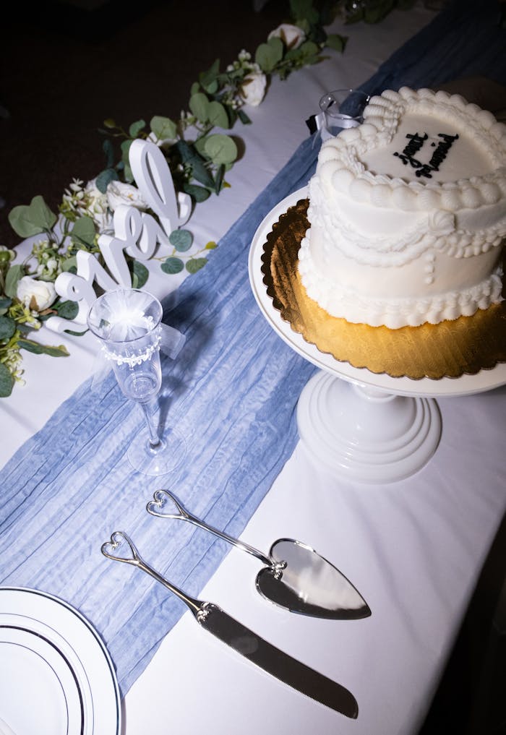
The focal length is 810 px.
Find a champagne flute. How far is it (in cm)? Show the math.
Pixel: (137, 369)
Edges: (118, 290), (163, 473)
Size in the image = sqrt((163 - 118)**2 + (473 - 290)**2) = 188 px
Actual size ~ 18.2 cm
Distance = focal length * actual size / size in the image = 810 * 18.2 / 188 = 78.4 cm
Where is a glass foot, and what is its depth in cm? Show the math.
Pixel: (158, 453)
Edges: (129, 461), (185, 446)
Size in the image = sqrt((185 - 129)**2 + (461 - 446)**2) = 58 px
Actual size ~ 6.3 cm
Distance = focal length * actual size / size in the image = 810 * 6.3 / 58 = 88.0 cm
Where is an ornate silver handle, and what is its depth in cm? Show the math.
Pixel: (193, 519)
Edges: (153, 499), (284, 567)
Size in the image = sqrt((284 - 153)**2 + (567 - 499)**2) = 148 px
Actual size ~ 15.1 cm
Distance = focal length * actual size / size in the image = 810 * 15.1 / 148 = 82.6 cm
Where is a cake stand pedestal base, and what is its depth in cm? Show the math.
Pixel: (366, 429)
Edges: (297, 412), (435, 448)
Size in the image = sqrt((435 - 297)**2 + (448 - 412)**2) = 143 px
Actual size ~ 15.4 cm
Distance = focal length * actual size / size in the image = 810 * 15.4 / 143 = 87.2 cm
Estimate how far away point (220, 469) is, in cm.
86.2
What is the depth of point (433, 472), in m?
0.854
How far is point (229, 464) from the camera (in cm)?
86.6
